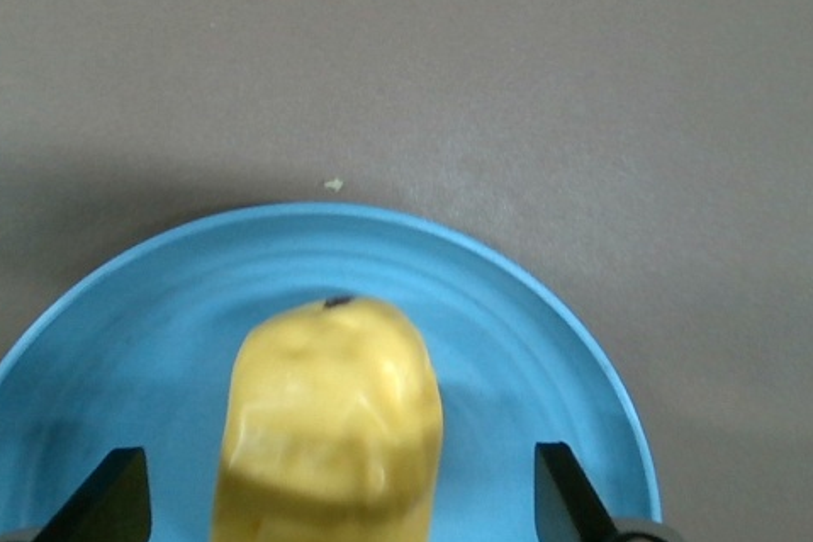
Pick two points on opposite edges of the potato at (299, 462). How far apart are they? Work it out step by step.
Actual size ~ 5.3 cm
Opposite edges: (221, 453), (436, 479)
Apparent size = sqrt((436 - 221)**2 + (479 - 453)**2) = 217 px
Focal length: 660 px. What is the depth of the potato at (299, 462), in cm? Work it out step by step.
Depth = focal length * actual size / apparent size = 660 * 5.3 / 217 = 16.1 cm
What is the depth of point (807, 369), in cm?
21.1
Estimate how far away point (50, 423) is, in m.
0.18
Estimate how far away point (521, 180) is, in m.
0.20
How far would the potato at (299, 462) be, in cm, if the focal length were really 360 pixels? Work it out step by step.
Depth = focal length * actual size / apparent size = 360 * 5.3 / 217 = 8.8 cm
